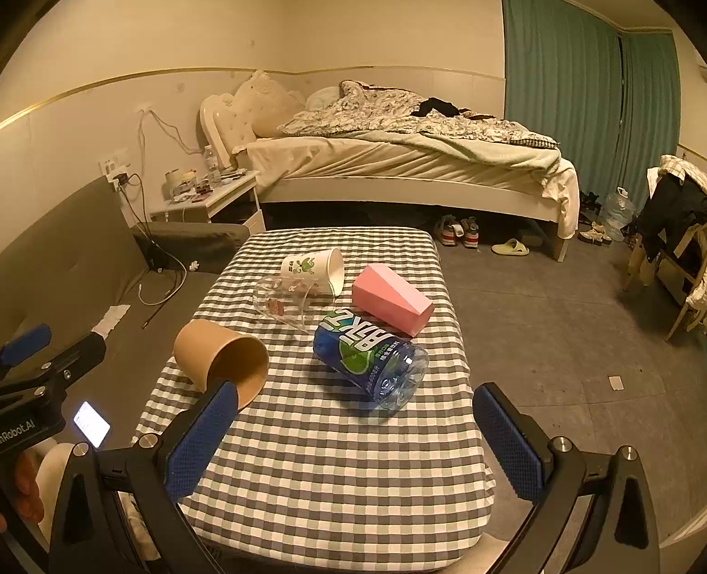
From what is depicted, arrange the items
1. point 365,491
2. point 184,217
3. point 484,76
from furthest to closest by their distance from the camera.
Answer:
point 484,76, point 184,217, point 365,491

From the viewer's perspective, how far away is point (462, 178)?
1296 mm

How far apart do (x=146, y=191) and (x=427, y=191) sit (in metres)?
1.406

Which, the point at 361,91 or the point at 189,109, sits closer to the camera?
the point at 189,109

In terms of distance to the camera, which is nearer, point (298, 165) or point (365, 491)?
point (365, 491)

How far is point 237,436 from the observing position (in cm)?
25.1

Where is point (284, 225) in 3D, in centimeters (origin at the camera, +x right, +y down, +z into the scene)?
(-44.6, -39.8, 176.9)

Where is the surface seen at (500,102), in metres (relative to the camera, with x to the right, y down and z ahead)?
(1.447, -1.862, 2.084)

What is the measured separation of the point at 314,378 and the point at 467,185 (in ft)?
4.350

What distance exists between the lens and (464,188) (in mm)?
1312

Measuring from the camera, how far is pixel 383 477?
0.217 metres

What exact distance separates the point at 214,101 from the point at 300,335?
65.04 inches

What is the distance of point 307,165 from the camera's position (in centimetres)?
142.0

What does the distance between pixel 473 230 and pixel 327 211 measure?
88.5 cm

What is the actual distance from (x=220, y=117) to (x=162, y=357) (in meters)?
1.405

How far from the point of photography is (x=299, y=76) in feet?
7.495

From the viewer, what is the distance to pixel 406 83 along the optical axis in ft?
7.174

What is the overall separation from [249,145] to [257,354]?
5.086 feet

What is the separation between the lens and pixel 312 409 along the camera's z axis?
281 mm

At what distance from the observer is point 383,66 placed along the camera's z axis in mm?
2113

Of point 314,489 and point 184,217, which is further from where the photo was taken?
point 184,217

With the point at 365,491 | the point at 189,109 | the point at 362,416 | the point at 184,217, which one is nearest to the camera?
the point at 365,491

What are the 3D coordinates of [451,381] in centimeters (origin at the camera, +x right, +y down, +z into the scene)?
(11.2, 10.7, 29.6)
